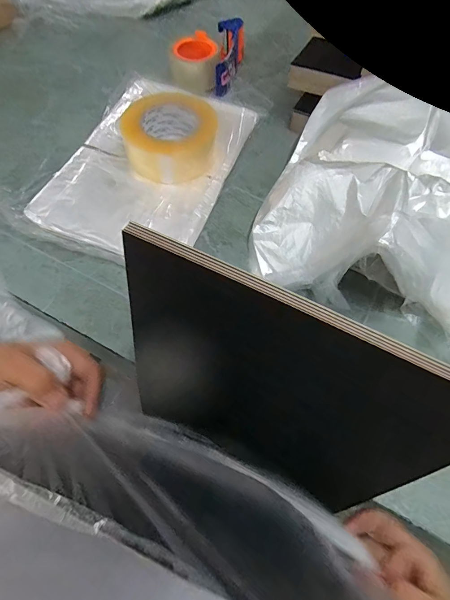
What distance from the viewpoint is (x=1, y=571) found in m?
0.190

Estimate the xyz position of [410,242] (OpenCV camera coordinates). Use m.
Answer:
(0.170, -0.053, 0.310)

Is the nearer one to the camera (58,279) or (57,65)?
(58,279)

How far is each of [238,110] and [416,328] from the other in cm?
42.6

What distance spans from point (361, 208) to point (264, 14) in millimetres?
765

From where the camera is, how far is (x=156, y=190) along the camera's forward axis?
0.469m

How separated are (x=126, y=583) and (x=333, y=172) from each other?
1.288 ft

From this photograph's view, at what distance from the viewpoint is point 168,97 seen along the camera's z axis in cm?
50.4

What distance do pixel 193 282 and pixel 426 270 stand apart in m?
0.238

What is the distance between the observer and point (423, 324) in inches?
15.88

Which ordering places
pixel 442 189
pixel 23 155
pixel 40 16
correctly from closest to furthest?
pixel 442 189, pixel 23 155, pixel 40 16

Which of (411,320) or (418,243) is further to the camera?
(411,320)

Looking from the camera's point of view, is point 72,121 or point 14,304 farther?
point 72,121

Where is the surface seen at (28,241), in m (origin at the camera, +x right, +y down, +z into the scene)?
(-0.258, -0.077, 0.444)

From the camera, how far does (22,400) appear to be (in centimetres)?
25.4

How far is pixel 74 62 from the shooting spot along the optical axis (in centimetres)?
64.5

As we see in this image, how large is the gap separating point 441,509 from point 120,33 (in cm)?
93.6

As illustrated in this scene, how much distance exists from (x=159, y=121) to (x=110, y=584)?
540mm

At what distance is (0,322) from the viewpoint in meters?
0.402

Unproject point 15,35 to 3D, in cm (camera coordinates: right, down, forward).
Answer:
(-43.4, -54.7, 70.1)

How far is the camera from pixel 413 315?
0.410 metres

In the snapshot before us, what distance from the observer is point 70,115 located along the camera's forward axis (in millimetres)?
611

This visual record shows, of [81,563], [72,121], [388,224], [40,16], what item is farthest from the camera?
[40,16]
